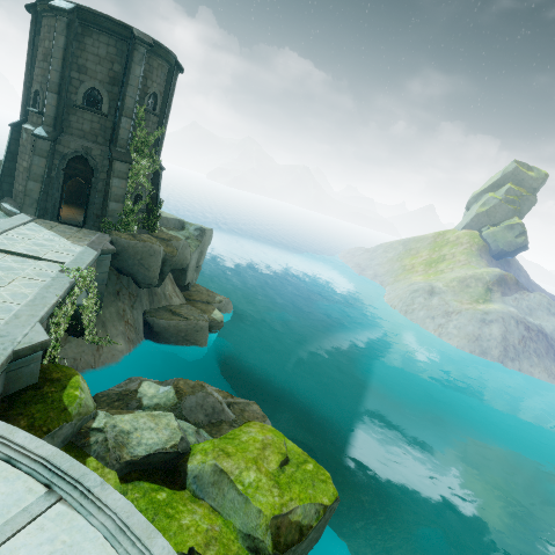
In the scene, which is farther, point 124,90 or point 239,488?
point 124,90

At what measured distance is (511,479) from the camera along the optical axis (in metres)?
27.0

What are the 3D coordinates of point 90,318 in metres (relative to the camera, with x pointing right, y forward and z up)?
(-8.23, 16.38, -1.82)

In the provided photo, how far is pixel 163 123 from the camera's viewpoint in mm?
21362

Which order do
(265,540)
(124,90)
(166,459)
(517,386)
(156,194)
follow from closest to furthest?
(265,540) → (166,459) → (124,90) → (156,194) → (517,386)

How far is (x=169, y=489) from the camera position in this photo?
8980 millimetres

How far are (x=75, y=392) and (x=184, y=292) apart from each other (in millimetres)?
17577

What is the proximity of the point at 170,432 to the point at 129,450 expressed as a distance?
124cm

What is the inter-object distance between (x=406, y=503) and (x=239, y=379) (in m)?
15.2

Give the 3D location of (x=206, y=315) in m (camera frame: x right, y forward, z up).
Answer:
(-4.47, 23.48, -2.46)

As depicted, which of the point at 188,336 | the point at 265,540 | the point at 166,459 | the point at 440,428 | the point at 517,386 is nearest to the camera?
the point at 265,540

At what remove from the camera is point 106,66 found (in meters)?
17.8

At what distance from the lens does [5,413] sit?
7629 mm

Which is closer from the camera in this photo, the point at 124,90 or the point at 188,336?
the point at 124,90

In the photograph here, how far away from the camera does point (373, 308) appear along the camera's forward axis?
49.0 metres

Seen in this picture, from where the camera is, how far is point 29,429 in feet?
24.8

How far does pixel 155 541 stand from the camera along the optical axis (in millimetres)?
4750

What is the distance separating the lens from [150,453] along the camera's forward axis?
9.09 m

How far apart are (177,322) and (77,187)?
1196 cm

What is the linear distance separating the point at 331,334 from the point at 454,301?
1478 cm

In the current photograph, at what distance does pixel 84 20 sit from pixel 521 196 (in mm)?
67841

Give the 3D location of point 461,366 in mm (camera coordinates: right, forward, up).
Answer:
(17752, 35528, -8650)
